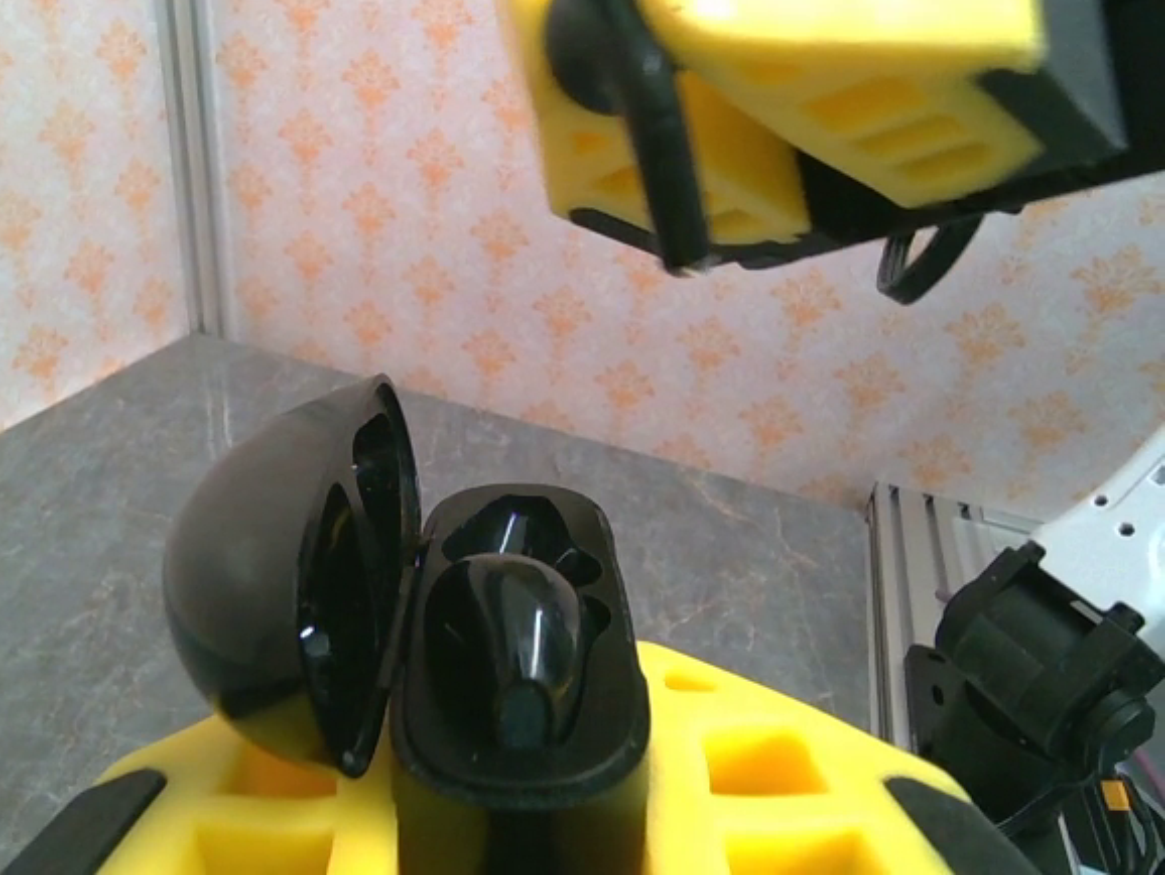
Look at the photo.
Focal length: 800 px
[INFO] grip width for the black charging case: 0.041 m
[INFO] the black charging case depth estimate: 0.058 m
